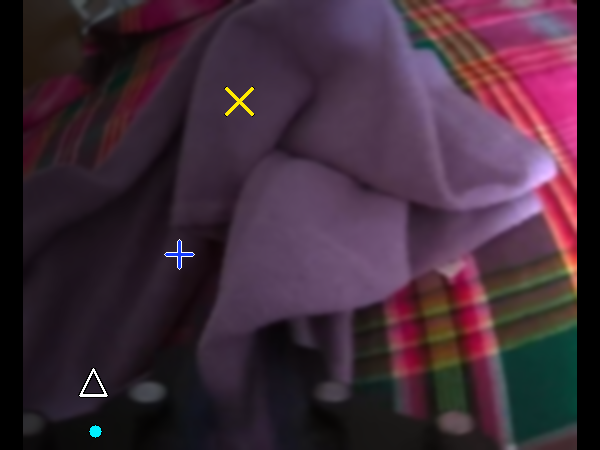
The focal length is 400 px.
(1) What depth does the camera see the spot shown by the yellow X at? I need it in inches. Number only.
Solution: 5.8
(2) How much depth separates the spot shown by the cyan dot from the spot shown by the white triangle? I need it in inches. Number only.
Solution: 3.1
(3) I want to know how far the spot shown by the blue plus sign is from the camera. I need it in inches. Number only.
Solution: 6.3
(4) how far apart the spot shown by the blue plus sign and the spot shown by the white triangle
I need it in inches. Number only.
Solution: 2.7
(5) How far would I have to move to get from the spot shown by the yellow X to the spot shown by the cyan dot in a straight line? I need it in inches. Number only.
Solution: 4.8
